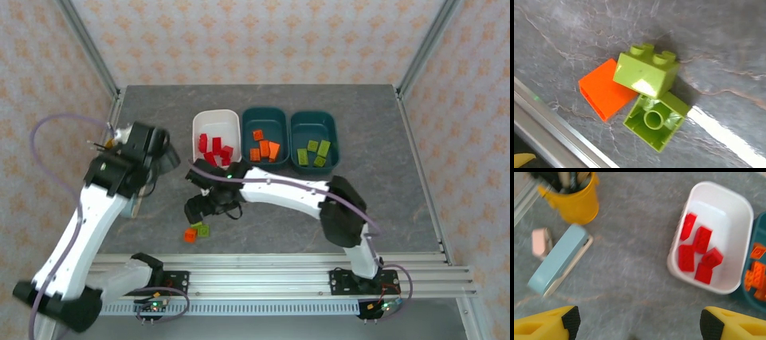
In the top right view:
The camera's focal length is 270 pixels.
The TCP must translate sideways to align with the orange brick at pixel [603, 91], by 34 millimeters left.
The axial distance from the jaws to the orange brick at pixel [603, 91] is 86 millimeters.
